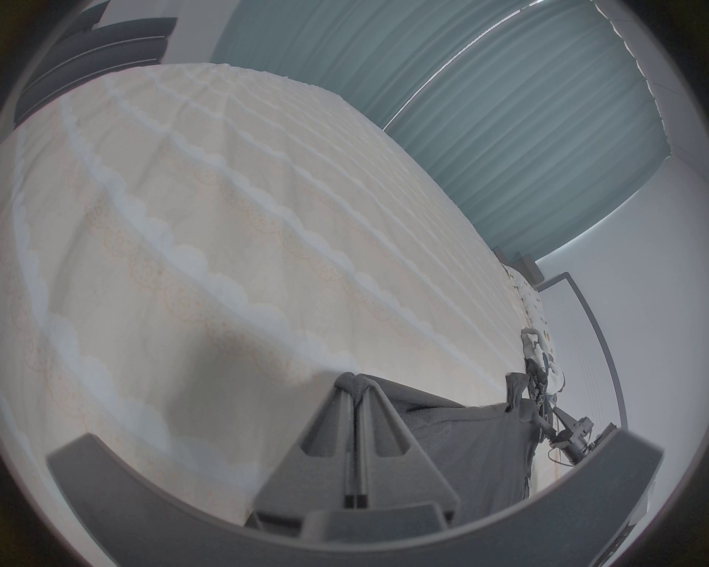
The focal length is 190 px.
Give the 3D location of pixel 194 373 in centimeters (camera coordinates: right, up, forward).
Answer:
(-7.3, -4.1, 6.7)

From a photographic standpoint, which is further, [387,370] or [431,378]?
[431,378]

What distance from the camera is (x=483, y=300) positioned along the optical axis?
400mm

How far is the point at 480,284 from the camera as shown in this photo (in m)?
0.445

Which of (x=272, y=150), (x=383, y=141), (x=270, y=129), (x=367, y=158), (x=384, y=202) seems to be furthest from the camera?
(x=383, y=141)

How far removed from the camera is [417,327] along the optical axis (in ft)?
0.609

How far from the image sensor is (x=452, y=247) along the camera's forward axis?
1.380 feet

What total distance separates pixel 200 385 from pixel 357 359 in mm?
94

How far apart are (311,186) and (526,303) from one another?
136.3cm

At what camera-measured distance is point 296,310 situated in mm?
116

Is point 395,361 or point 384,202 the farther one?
point 384,202

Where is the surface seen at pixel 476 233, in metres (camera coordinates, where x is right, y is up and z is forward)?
(0.704, 0.290, 0.963)

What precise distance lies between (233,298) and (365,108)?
56.76 inches

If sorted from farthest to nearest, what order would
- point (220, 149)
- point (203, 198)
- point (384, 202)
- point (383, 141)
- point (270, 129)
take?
point (383, 141) → point (384, 202) → point (270, 129) → point (220, 149) → point (203, 198)

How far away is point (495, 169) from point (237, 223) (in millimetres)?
1595

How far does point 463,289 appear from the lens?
33.0 cm

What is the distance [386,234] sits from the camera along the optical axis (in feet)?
0.766

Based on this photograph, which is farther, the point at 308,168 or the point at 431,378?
the point at 308,168

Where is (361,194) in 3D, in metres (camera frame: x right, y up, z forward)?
(0.010, 0.123, 0.248)

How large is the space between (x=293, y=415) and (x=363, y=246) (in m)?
0.156

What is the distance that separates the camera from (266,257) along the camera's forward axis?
11.9cm

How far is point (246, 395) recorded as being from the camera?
78 millimetres

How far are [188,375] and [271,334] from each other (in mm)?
48
